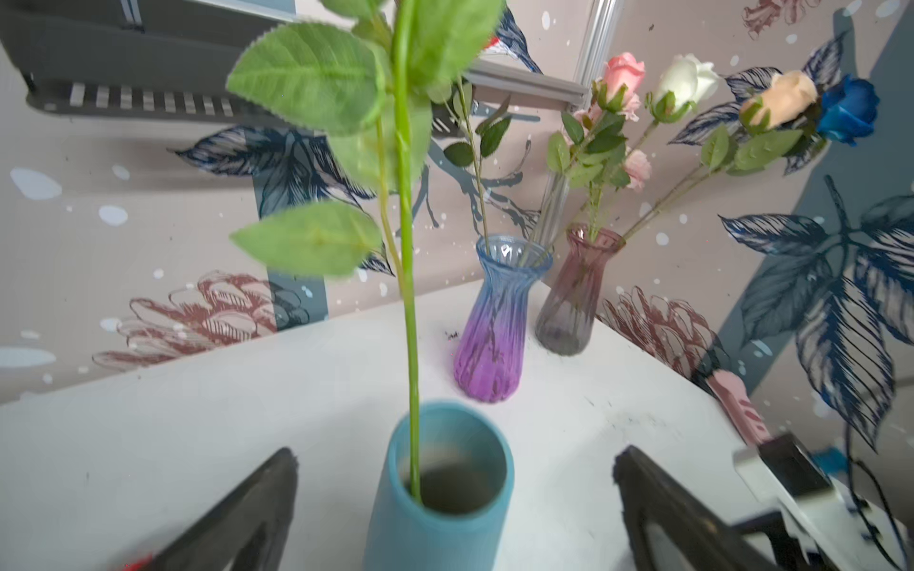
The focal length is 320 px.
the white rose located at (690, 78) gripper-relative location: Right by 24.8 centimeters / up by 11.2 centimeters / forward by 31.9 centimeters
jaw tip to the blue vase located at (445, 534) distance: 8.6 centimeters
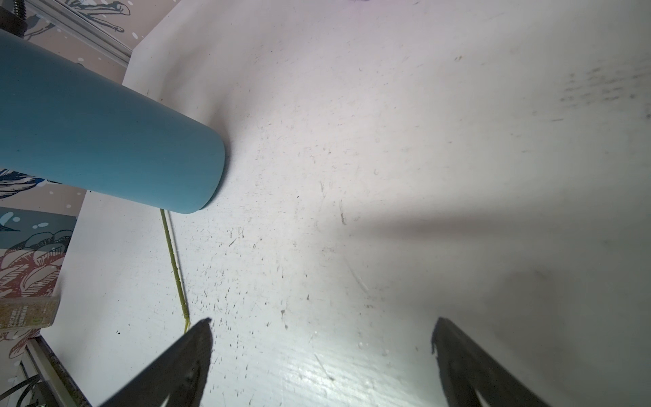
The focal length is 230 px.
the tall blue cylindrical vase located at (86, 134) gripper-relative location: Left by 17.2 centimeters / up by 5.2 centimeters / forward by 10.9 centimeters
